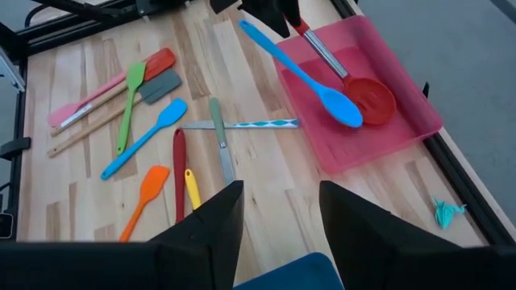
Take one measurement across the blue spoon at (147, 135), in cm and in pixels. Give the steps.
Actual size ≈ 21.1 cm
Edge pixels: (101, 178), (185, 101)
Apparent size = √((185 - 101)² + (178 - 101)²) = 114 px
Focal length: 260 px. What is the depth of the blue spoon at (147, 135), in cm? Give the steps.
Depth = focal length × actual size / apparent size = 260 × 21.1 / 114 = 48.1 cm
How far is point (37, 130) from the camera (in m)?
0.546
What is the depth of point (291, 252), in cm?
39.6
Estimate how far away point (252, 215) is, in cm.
42.5
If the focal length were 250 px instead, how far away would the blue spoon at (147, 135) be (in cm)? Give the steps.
Depth = focal length × actual size / apparent size = 250 × 21.1 / 114 = 46.3 cm
